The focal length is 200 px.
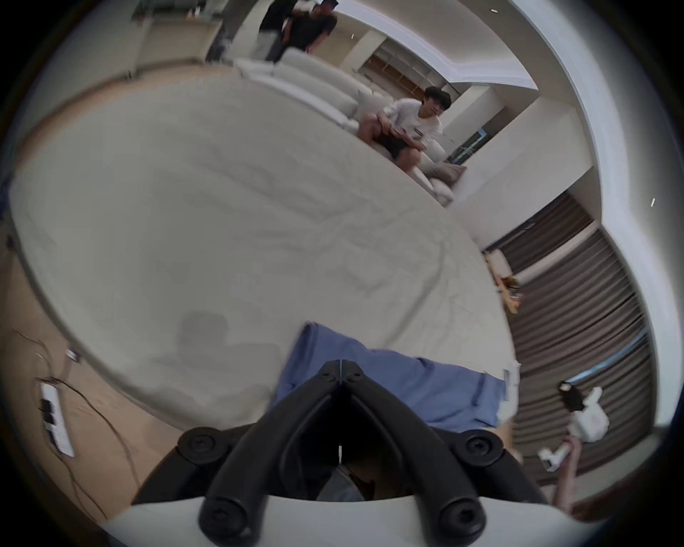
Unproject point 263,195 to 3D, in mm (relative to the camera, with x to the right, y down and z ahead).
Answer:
(-137, -137, 318)

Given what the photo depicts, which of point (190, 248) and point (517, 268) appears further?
point (517, 268)

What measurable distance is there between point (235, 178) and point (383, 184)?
51.2cm

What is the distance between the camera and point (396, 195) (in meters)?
0.673

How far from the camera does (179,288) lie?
0.176 meters

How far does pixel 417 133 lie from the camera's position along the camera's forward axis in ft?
4.606

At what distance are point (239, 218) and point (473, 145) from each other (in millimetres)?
6671

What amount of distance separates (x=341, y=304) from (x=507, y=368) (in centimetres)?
82.9

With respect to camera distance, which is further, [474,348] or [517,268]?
[517,268]

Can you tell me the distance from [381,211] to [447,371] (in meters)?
0.422

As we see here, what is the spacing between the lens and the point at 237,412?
0.152m

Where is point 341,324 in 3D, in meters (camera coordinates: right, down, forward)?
(-0.001, 0.070, 0.276)

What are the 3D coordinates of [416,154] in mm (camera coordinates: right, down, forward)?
(605, -976, 1389)

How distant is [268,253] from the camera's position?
0.269 meters

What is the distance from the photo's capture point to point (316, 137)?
23.34 inches

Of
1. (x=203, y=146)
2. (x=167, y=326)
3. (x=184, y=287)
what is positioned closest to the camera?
(x=167, y=326)

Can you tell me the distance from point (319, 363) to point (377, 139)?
186.2 cm

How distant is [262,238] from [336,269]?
125mm

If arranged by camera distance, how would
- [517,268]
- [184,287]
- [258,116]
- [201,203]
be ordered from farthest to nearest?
[517,268] > [258,116] > [201,203] > [184,287]

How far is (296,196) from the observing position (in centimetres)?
36.5

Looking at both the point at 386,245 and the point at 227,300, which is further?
the point at 386,245

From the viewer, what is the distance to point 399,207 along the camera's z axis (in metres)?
0.623

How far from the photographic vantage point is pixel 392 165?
3.054ft
